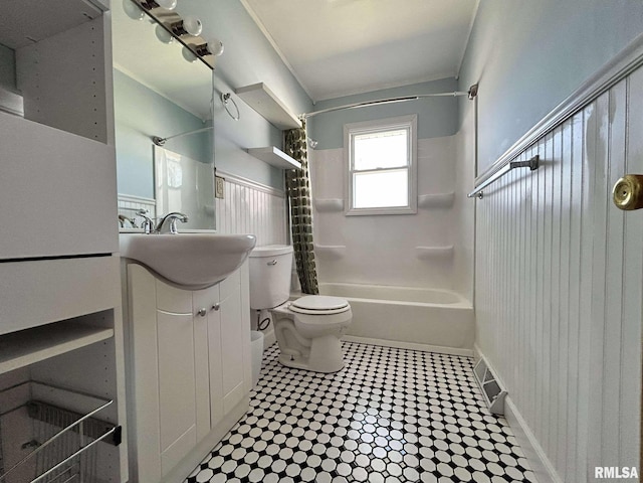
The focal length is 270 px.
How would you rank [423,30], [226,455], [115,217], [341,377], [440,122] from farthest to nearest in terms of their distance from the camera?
[440,122] > [423,30] > [341,377] > [226,455] > [115,217]

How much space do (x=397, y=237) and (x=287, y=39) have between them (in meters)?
2.00

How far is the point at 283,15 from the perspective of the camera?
1.86m

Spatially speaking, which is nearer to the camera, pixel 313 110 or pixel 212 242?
pixel 212 242

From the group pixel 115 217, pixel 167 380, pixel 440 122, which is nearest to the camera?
pixel 115 217

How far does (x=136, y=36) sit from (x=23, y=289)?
1.17 m

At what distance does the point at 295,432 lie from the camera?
1.17m

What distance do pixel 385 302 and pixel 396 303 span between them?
9 centimetres

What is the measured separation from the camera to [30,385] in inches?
32.2

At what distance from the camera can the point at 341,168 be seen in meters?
2.91

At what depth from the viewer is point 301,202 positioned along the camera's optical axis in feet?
7.79

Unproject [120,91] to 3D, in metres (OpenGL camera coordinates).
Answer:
(-0.80, 0.59, -1.05)

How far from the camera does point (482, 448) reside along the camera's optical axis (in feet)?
3.53

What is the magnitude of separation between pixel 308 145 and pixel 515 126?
194cm

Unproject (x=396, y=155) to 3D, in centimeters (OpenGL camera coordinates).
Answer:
(79, 91, -281)

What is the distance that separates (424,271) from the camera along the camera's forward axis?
2678 millimetres

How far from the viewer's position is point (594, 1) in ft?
2.32

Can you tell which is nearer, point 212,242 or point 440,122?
point 212,242

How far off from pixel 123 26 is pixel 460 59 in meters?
2.52

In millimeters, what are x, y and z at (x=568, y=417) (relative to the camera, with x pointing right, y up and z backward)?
(731, -520, -786)

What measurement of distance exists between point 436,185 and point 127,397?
2718 millimetres

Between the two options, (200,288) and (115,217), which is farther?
(200,288)

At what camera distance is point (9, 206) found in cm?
50
